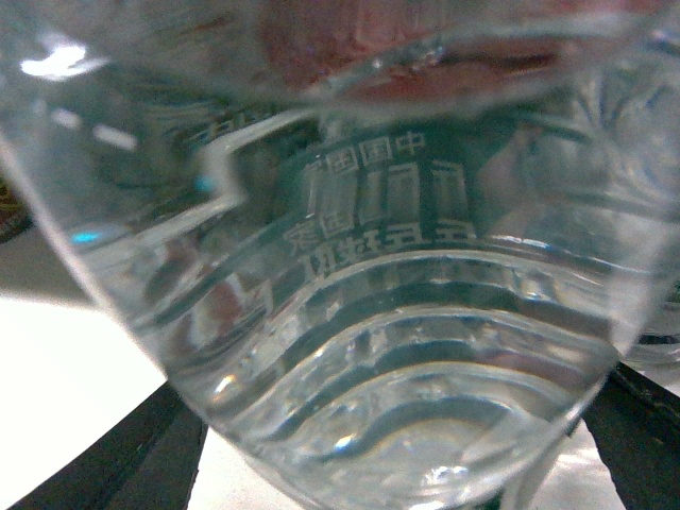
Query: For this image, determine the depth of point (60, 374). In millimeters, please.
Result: From the lens, point (60, 374) is about 219 millimeters away.
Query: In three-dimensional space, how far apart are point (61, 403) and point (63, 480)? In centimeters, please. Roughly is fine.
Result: Between point (61, 403) and point (63, 480), the distance is 18 centimeters.
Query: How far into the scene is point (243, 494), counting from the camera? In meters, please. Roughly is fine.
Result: Point (243, 494) lies at roughly 0.16 meters from the camera.
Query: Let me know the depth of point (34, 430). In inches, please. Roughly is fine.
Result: The range from the camera to point (34, 430) is 8 inches.
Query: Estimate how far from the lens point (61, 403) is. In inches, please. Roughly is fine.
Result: The distance from the camera to point (61, 403) is 8 inches.
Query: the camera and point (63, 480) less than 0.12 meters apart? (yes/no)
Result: yes
